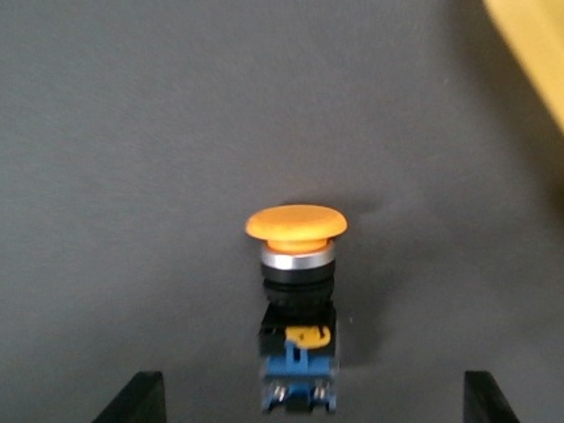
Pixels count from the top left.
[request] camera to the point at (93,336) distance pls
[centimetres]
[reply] 24.2 centimeters
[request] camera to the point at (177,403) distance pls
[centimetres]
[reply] 24.5 centimeters
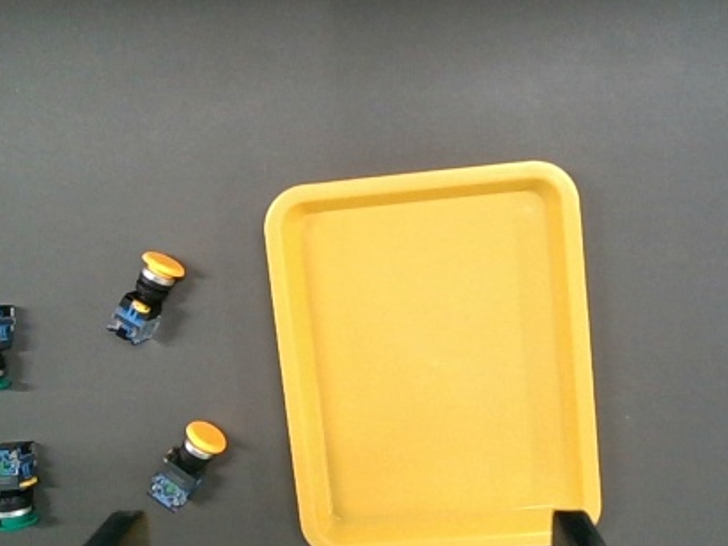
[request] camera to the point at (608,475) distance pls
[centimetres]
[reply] 60.6 centimeters
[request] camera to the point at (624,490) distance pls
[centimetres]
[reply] 60.5 centimeters
